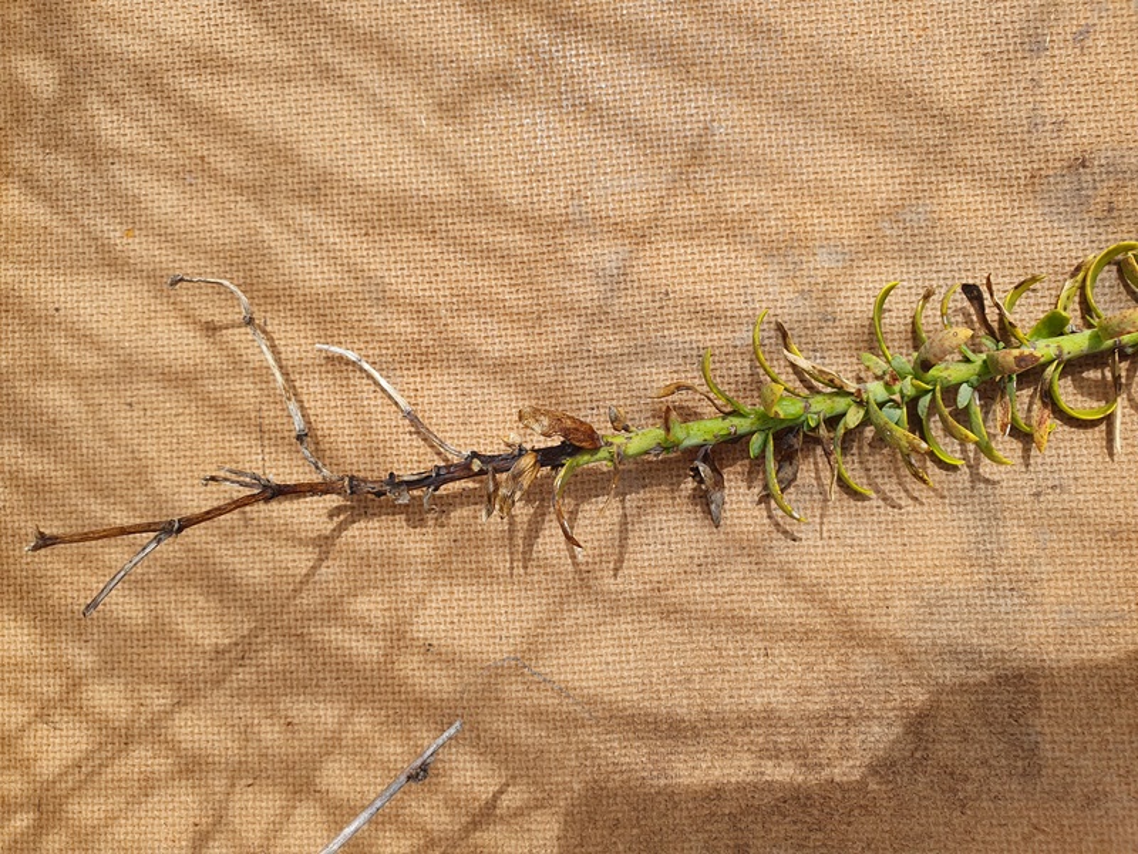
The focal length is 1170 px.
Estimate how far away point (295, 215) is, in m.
0.292
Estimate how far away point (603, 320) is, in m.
0.285
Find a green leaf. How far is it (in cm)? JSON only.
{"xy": [775, 487], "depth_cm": 26.5}
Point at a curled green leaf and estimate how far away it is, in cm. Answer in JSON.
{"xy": [838, 456], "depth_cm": 26.4}
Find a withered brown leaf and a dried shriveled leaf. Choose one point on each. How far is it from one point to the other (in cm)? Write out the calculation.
Withered brown leaf: at (561, 427), depth: about 25.7 cm
Dried shriveled leaf: at (898, 440), depth: about 25.8 cm
Difference across the image: about 7.4 cm
Depth difference = 25.8 - 25.7 = 0.1 cm
Distance = sqrt(difference across the image^2 + depth difference^2) = sqrt(7.4^2 + 0.1^2) = 7.4 cm
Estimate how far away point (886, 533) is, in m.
0.276
